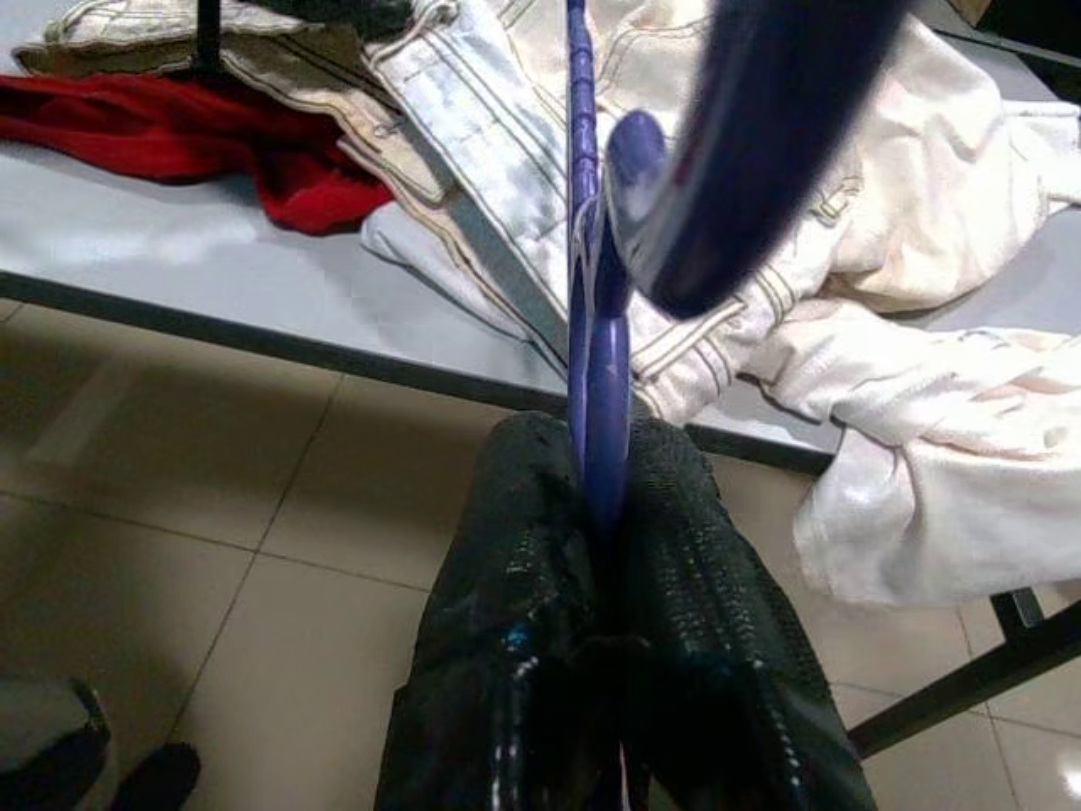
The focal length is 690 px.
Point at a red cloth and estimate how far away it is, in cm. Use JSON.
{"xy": [156, 127], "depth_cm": 31.4}
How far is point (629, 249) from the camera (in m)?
0.06
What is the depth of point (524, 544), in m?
0.06
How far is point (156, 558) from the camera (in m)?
0.89
